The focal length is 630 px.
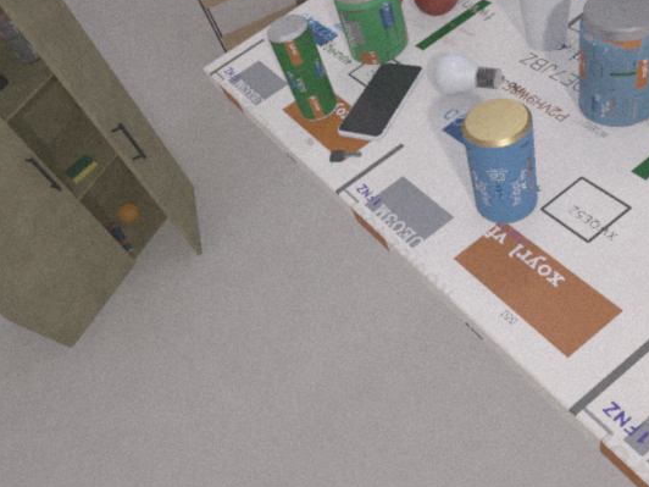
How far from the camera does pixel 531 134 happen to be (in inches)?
22.79

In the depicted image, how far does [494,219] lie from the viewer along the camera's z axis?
2.148 ft

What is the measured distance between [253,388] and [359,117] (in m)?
1.068

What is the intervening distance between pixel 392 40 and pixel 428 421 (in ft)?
3.148

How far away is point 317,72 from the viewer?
806mm

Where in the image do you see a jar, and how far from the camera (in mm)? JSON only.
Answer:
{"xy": [370, 12], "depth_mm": 826}

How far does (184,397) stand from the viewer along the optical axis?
5.760 ft

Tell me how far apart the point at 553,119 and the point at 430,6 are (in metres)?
0.275

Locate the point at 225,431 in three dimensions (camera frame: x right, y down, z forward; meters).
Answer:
(-0.260, 0.493, 1.651)

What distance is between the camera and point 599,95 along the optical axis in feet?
2.181

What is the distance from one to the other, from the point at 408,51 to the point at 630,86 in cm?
33.9

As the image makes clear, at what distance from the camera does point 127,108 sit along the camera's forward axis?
1.907 metres

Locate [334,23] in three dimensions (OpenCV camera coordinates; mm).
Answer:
(17, -345, 991)

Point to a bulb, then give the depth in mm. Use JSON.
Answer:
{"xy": [464, 75], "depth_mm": 764}

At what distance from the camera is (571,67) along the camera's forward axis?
2.530ft

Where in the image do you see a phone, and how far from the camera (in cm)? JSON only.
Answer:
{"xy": [381, 101], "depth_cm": 83.0}

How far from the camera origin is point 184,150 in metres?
2.441

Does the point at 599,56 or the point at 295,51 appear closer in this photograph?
the point at 599,56
